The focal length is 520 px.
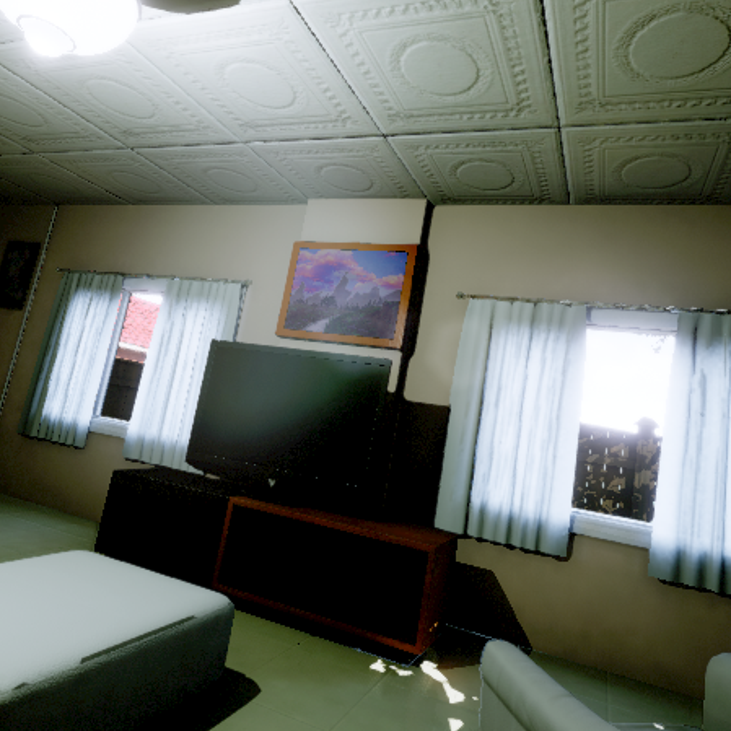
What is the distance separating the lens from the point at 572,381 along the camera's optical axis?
3131 millimetres

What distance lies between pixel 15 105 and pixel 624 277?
13.4 ft

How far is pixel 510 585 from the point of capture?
317 centimetres

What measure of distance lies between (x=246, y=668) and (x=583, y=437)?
629cm

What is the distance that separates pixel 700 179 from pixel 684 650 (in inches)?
103

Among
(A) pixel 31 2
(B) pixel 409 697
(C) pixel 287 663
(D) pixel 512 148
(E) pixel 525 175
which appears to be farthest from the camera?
(E) pixel 525 175

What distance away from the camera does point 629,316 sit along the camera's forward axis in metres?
3.08

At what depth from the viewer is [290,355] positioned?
11.0 ft

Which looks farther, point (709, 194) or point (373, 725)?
point (709, 194)

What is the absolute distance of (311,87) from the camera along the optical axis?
8.75 feet

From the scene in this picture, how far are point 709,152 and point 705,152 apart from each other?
0.05ft

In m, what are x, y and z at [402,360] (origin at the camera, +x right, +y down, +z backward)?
(0.28, -0.04, -3.63)

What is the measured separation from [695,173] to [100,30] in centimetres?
287

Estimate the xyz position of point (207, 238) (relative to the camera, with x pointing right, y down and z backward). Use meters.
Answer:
(-1.34, -1.12, -4.67)

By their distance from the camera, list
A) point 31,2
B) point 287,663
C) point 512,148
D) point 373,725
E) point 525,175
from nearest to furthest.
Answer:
point 31,2 < point 373,725 < point 287,663 < point 512,148 < point 525,175

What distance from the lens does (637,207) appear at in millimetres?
3164

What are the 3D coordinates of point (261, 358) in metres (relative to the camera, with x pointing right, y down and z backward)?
(-0.65, -0.05, -3.45)

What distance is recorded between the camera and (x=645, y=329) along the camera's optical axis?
3.07m

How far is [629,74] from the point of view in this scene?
207 centimetres

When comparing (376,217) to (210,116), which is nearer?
(210,116)

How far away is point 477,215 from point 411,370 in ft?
3.97

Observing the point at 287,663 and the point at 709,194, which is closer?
the point at 287,663

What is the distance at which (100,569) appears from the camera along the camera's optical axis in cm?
238
